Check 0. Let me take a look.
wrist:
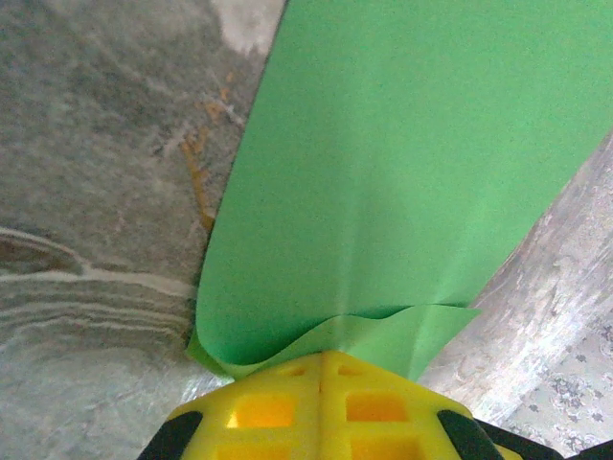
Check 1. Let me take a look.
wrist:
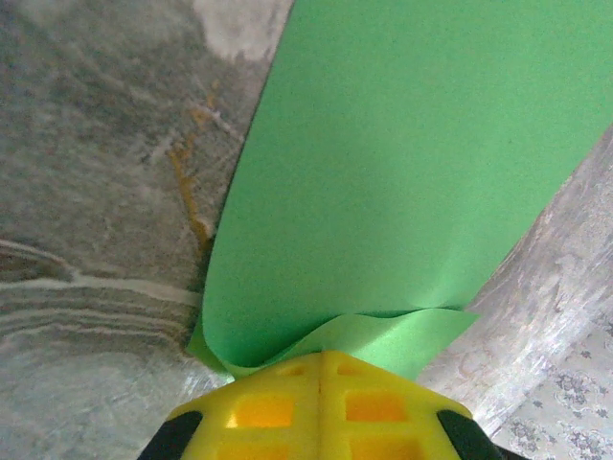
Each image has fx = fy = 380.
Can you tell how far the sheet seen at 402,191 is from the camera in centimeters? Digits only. 7.4
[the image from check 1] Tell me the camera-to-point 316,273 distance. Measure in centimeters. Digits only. 7.3
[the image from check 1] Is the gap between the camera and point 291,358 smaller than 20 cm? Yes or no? yes
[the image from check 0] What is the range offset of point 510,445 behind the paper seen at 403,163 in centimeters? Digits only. 4.8
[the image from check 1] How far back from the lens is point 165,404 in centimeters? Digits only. 6.8
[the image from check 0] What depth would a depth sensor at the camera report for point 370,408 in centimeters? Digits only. 7.1
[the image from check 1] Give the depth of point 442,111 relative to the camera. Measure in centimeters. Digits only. 6.7
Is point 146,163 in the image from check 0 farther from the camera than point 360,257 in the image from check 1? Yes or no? no
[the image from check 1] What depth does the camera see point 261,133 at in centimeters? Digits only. 4.8
